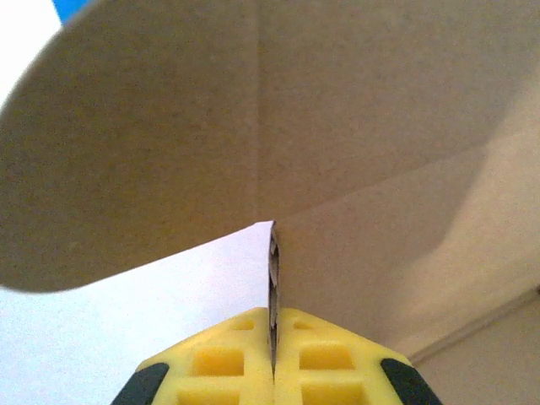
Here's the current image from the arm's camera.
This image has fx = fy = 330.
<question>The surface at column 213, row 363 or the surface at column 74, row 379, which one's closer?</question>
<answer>surface at column 213, row 363</answer>
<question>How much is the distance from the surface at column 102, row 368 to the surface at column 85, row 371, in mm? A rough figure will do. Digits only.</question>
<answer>12</answer>
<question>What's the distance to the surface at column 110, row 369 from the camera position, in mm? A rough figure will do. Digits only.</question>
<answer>245</answer>
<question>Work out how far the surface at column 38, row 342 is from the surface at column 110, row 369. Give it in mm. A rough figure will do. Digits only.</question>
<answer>67</answer>
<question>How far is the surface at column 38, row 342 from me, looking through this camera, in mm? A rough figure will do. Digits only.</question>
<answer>259</answer>
